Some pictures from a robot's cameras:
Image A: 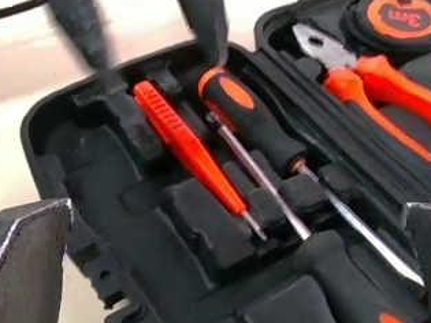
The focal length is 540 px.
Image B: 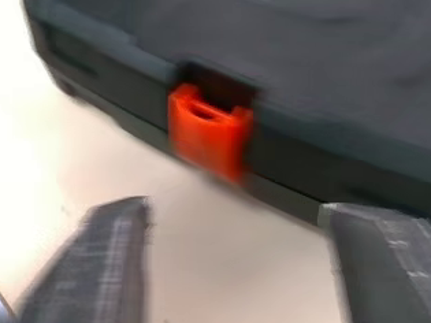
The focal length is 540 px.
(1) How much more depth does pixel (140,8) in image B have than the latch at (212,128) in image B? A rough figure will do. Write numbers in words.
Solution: four centimetres
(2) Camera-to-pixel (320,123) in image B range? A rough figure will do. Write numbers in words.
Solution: eighteen centimetres
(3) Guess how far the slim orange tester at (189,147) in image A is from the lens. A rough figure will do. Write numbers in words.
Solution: twenty-seven centimetres
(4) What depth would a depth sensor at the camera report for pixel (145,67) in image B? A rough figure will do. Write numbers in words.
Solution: twenty-one centimetres
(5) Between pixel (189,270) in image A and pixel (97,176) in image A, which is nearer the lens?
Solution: pixel (189,270) in image A
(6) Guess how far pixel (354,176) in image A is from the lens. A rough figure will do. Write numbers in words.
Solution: twenty-six centimetres
